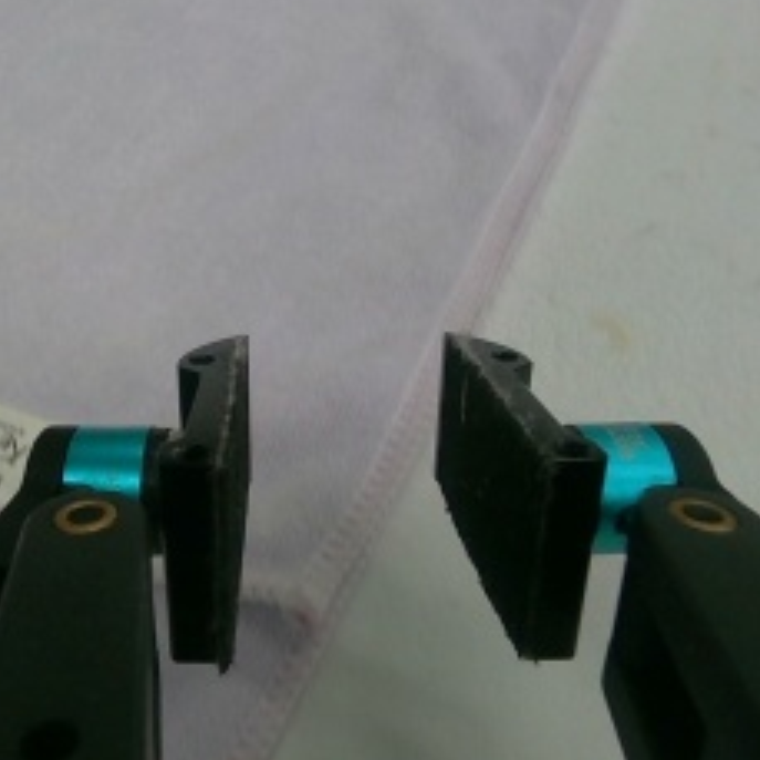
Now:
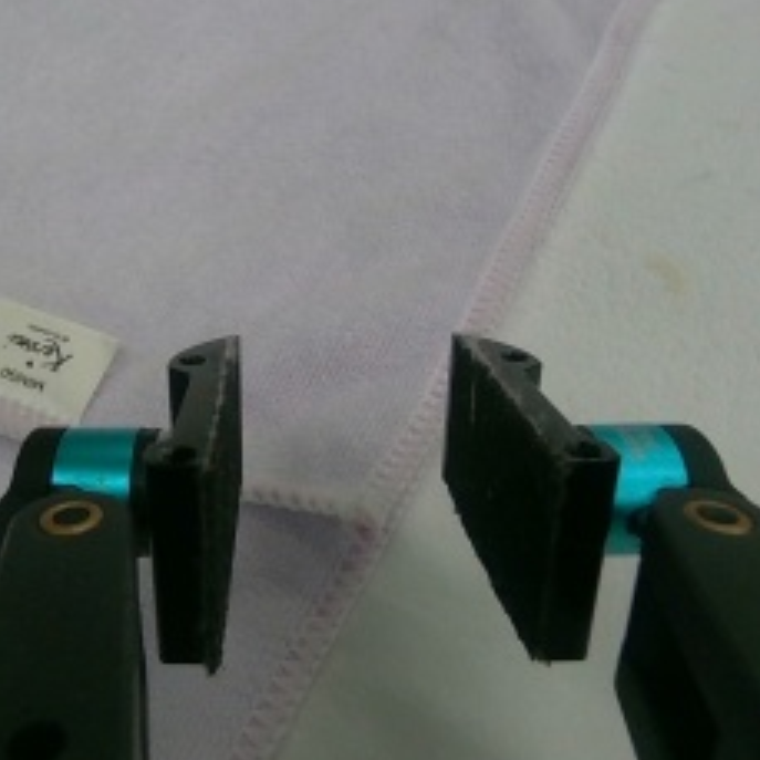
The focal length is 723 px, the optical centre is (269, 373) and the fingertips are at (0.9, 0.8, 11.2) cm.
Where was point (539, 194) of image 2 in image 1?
[483, 258]
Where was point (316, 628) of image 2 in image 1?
[266, 714]
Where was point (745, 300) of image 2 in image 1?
[689, 354]
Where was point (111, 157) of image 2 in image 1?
[70, 243]
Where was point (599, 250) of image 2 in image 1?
[545, 311]
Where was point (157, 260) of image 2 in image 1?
[113, 346]
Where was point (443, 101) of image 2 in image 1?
[389, 170]
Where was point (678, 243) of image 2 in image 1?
[623, 300]
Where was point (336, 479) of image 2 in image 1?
[280, 563]
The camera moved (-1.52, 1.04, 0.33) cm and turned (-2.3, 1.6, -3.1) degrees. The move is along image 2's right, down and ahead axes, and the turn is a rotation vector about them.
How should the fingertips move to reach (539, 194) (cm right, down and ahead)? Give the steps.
Match in image 1: (483, 258)
Lens distortion: small
With the camera's turn undone = (483, 258) rotated by (2.3, -1.6, 3.1) degrees = (469, 240)
Parallax in x = 469 - 539 = -70 px
Pixels from centre = 469 - 269 = 200 px
Depth = (focal length * move right - pixels from centre * move ahead) / parallax = (723 * (-1.52) - 200 * 0.33) / (-70) = (-1098.96 - 66) / (-70) = -1164.96 / (-70) = 16.6 cm
Right of the camera = (x - centre x) * depth / focal length = (539 - 269) * 16.6 / 723 = 6.2 cm
Down from the camera = (y - centre y) * depth / focal length = (194 - 373) * 16.6 / 723 = -4.1 cm
From the fingertips = (right, down, depth) - fingertips = (6.2, -4.1, 16.6) - (0.9, 0.8, 11.2) = (5.3, -4.9, 5.4) cm
Between the fingers? no
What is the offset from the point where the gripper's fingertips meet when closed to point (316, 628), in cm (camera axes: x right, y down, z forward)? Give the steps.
Match in image 1: (266, 714)
Lens distortion: small
With the camera's turn undone = (266, 714) rotated by (2.3, -1.6, 3.1) degrees = (229, 678)
Parallax in x = 229 - 316 = -87 px
Pixels from centre = 229 - 269 = -40 px
Depth = (focal length * move right - pixels from centre * move ahead) / parallax = (723 * (-1.52) - (-40) * 0.33) / (-87) = (-1098.96 - (-13.2)) / (-87) = -1085.76 / (-87) = 12.5 cm
Right of the camera = (x - centre x) * depth / focal length = (316 - 269) * 12.5 / 723 = 0.8 cm
Down from the camera = (y - centre y) * depth / focal length = (628 - 373) * 12.5 / 723 = 4.4 cm
From the fingertips = (right, down, depth) - fingertips = (0.8, 4.4, 12.5) - (0.9, 0.8, 11.2) = (-0.1, 3.6, 1.3) cm
Between the fingers? no
